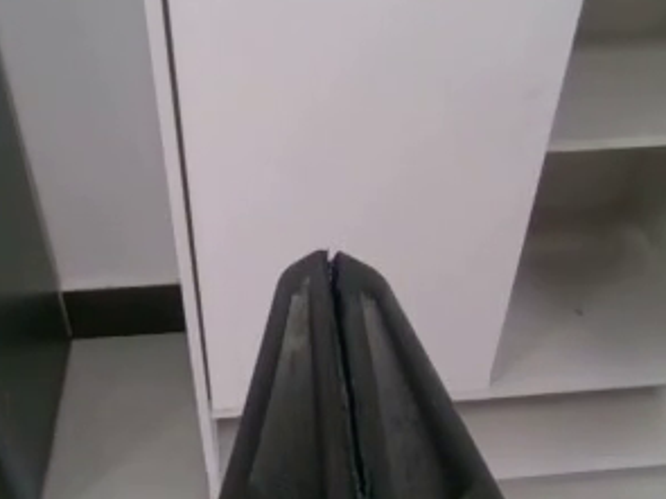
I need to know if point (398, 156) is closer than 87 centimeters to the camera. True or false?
true
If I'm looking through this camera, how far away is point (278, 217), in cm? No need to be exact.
~57 centimeters
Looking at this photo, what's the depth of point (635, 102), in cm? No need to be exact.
~67 centimeters
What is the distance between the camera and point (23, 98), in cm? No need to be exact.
~78 centimeters
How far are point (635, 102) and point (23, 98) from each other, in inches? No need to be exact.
~24 inches
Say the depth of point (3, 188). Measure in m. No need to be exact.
~0.74 meters
